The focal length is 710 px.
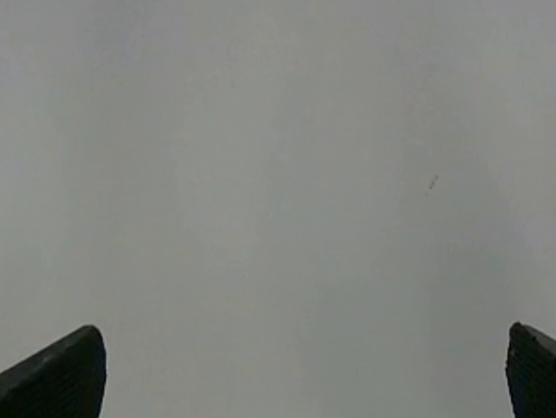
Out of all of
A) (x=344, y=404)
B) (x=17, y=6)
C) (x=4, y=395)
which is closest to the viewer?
(x=4, y=395)

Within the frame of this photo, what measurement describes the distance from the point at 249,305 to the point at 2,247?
0.682 feet

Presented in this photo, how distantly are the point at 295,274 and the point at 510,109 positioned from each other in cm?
16.2

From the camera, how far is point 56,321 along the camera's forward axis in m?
0.48

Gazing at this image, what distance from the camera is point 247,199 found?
46.2 cm

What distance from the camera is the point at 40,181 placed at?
1.756 ft

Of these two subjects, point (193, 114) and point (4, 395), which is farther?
point (193, 114)

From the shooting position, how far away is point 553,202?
1.274ft

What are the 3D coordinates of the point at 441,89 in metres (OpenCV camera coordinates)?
(0.102, -0.074, 0.440)

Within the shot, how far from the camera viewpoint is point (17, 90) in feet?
1.90

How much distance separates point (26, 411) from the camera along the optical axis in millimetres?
110

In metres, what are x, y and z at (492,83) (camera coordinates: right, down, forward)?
(0.131, -0.076, 0.429)

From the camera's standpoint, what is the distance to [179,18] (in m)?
0.54

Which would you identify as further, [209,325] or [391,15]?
[391,15]

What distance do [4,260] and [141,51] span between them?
7.29 inches

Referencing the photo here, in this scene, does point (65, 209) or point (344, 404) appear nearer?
point (344, 404)

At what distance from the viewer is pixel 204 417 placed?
16.46 inches

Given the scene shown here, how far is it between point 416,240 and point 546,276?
7.6cm

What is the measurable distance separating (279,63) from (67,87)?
0.18 metres

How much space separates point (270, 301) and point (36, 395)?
31.9cm

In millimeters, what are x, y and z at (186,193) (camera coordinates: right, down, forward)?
(-62, -10, 482)

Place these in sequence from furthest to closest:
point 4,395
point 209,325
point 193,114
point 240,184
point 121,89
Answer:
1. point 121,89
2. point 193,114
3. point 240,184
4. point 209,325
5. point 4,395

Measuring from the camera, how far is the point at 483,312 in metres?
0.38
